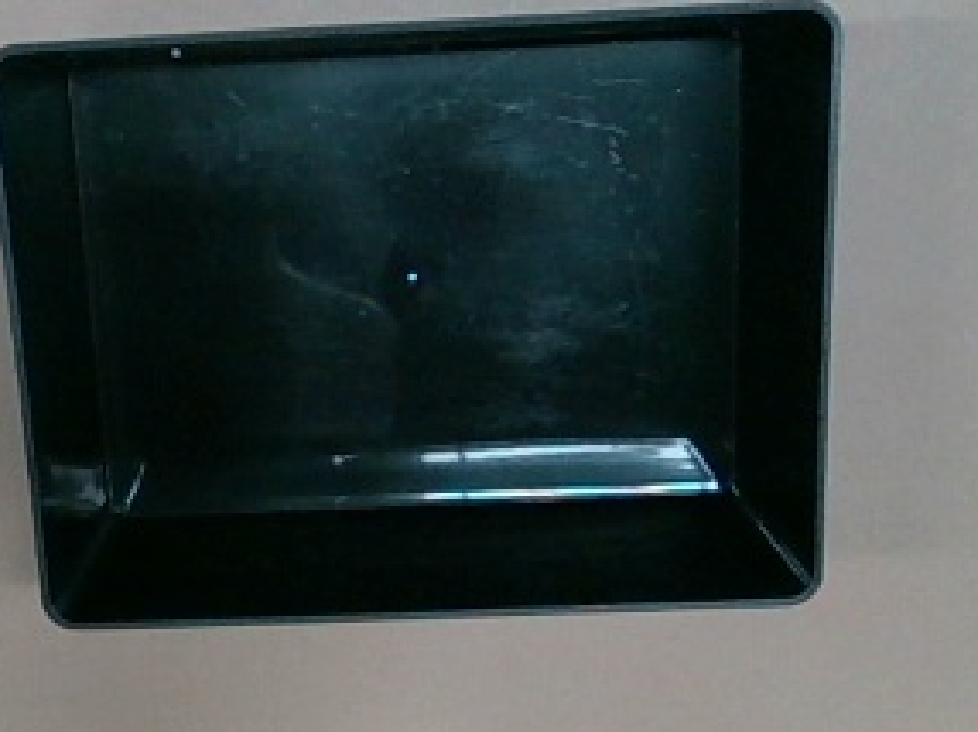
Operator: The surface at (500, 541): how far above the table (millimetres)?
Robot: 42 millimeters
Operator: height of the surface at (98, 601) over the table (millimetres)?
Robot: 87 millimeters
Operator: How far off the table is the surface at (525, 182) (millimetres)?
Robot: 0 millimeters
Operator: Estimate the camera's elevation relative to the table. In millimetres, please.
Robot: 605 millimeters
